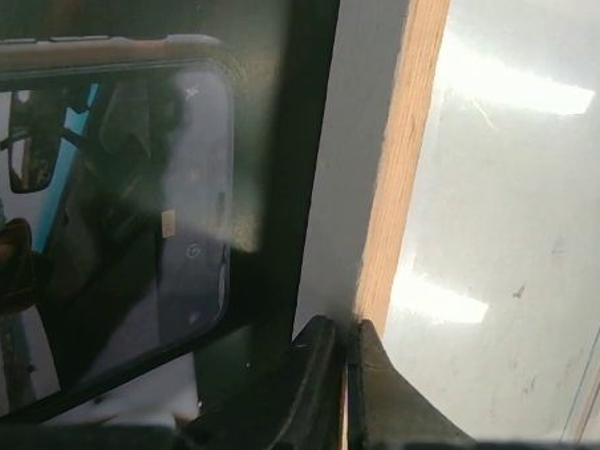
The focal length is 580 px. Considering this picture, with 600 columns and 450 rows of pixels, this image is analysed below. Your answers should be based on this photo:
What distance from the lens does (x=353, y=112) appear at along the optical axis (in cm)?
14.0

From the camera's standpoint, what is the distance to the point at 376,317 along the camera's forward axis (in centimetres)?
15.5

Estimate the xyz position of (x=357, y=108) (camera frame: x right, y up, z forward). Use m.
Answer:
(0.014, 0.028, 0.140)

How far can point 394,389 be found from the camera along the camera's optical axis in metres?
0.092

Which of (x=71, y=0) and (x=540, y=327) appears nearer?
(x=71, y=0)

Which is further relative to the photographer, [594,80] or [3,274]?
[594,80]

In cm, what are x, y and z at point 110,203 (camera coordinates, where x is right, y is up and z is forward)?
(-3.6, 0.4, 11.5)

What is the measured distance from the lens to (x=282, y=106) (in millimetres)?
136

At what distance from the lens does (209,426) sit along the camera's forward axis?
7.9 cm

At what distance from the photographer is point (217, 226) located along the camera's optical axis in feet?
0.441

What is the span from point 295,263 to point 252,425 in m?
0.080

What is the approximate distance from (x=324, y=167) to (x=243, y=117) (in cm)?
2.8

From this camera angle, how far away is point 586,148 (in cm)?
27.1

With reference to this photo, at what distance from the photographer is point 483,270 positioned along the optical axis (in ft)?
0.771

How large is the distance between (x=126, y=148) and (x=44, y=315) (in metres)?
0.035

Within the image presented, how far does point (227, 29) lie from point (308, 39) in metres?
0.022

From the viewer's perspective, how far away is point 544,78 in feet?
0.717

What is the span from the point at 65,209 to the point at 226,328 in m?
0.052

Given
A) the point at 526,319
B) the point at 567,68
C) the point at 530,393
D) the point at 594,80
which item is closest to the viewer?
the point at 567,68

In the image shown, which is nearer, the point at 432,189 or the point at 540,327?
the point at 432,189

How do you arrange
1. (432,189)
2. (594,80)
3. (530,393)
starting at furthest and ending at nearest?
(530,393) → (594,80) → (432,189)

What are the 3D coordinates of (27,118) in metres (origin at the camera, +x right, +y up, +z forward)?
(-0.045, 0.017, 0.101)

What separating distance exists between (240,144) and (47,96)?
0.137 feet
